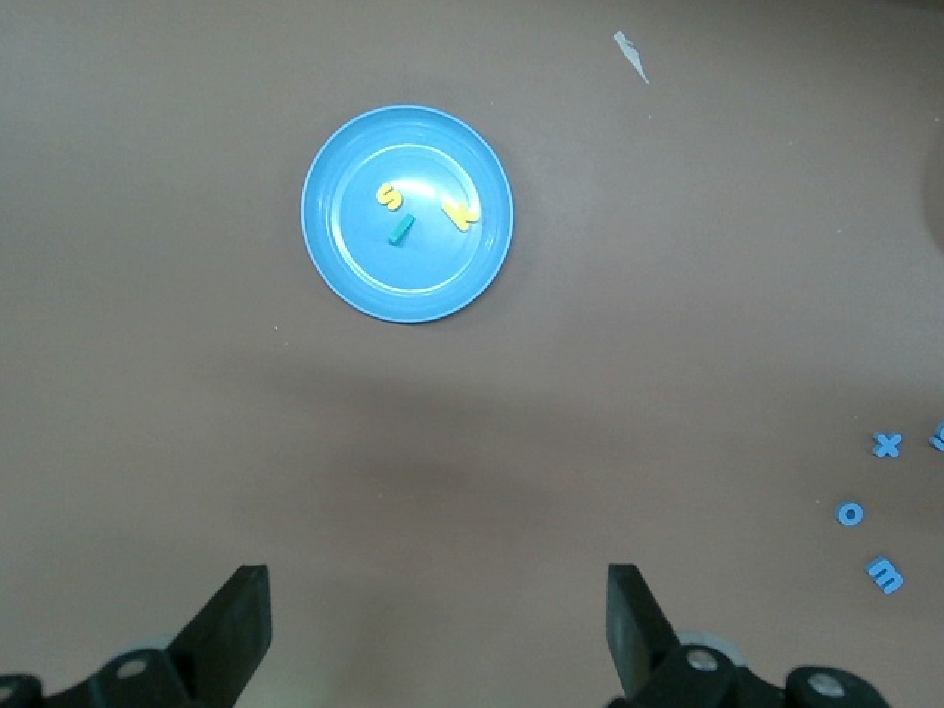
> How much must you move, and which ways, to put your fingers on the blue plate at (370, 272) in m?
0.093 meters left / 0.113 meters up / 0.402 meters forward
